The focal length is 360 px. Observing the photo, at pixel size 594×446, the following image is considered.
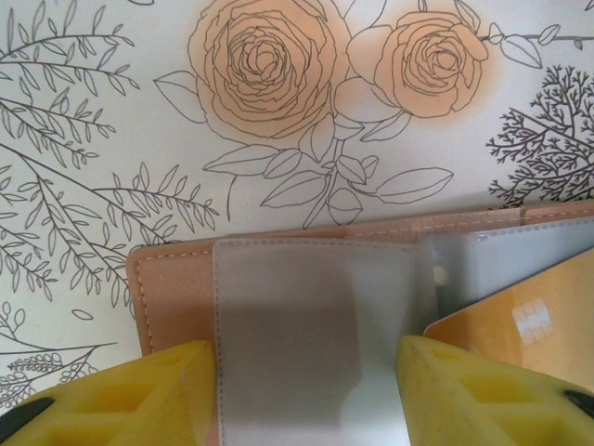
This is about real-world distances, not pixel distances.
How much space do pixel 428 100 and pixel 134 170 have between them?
78 millimetres

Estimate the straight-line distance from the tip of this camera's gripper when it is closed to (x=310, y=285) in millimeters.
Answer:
18

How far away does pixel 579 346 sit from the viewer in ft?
0.31

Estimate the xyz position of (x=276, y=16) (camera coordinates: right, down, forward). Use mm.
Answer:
(-6, -51, 89)

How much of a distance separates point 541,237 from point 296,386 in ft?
0.25

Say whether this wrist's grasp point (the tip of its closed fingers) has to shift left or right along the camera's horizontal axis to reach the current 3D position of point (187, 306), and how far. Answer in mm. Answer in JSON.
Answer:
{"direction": "left", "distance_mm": 32}

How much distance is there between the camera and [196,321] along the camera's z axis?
0.10 m

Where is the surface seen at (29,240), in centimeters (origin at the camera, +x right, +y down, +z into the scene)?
(-7.3, 0.4, 9.6)

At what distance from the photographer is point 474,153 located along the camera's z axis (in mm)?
93

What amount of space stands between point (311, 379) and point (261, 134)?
6.6cm

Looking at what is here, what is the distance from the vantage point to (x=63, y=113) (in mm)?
92

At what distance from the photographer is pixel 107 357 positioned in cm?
10.0

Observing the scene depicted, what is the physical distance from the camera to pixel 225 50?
0.09 m

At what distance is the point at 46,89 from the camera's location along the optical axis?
0.09m

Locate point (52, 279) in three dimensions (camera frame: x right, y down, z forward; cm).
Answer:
(-6.7, 1.5, 9.7)

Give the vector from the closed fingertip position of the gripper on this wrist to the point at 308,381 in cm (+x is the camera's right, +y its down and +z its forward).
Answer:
(0.0, 0.8, 0.3)

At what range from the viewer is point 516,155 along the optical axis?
3.68 inches

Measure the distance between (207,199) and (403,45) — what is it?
63mm

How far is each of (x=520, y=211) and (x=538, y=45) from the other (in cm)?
4.2

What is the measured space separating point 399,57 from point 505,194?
45 mm

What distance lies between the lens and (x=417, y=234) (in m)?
0.09

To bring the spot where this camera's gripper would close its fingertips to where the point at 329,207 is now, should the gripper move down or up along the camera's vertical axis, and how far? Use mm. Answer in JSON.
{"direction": "up", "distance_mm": 39}
